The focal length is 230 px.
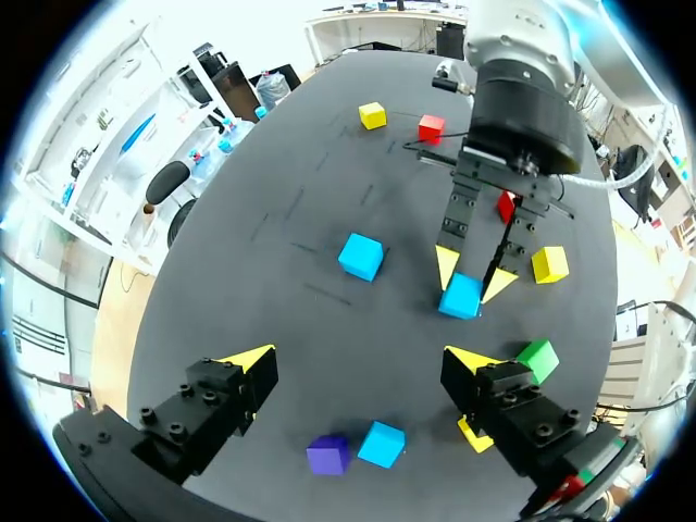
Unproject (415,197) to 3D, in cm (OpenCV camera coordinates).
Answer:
(6.5, -7.8, 24.9)

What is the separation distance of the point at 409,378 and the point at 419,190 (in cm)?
20.3

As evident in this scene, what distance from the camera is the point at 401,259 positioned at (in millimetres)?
227

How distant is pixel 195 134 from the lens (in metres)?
1.152

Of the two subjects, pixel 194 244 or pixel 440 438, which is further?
pixel 194 244

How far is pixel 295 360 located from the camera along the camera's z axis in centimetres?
20.9

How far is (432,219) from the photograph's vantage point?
0.236 m

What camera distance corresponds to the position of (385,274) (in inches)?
8.84

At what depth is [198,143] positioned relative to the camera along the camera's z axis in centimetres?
119.1

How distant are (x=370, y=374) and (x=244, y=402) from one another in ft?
0.488

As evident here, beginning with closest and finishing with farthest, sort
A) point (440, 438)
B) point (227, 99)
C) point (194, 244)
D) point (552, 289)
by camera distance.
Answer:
point (440, 438)
point (552, 289)
point (194, 244)
point (227, 99)

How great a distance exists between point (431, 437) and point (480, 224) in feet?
0.740

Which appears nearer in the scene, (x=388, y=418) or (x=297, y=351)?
(x=388, y=418)

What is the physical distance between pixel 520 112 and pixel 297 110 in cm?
42.8

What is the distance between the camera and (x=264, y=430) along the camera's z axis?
18.6 cm

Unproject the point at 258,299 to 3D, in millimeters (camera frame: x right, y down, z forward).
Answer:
(-113, 38, 239)

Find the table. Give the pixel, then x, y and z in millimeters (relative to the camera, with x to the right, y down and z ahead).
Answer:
[273,208], at (-112, -76, 280)

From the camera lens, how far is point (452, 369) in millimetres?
89
